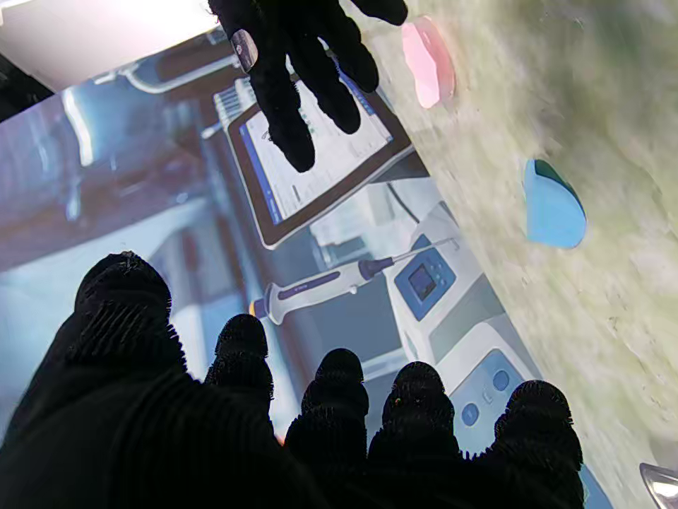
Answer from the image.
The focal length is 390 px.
Of the pink round dish @ column 429, row 64 and the surface at column 135, row 217, which is a longer way from the camera?

The surface at column 135, row 217

i need the depth for the surface at column 528, row 145

30.9 centimetres

Checking: how far is the surface at column 406, row 347 from my camera right now?

66.4 centimetres

How far does the surface at column 183, row 199 lie from the point of view of this shot?

90.4 centimetres

How far do you reckon the pink round dish @ column 429, row 64 is from the surface at column 528, row 145?

14.7 centimetres

Which one is closer up, the surface at column 9, row 375 or the surface at column 469, row 336?

The surface at column 469, row 336

What is the depth value of the surface at column 114, row 191?

95.1 centimetres

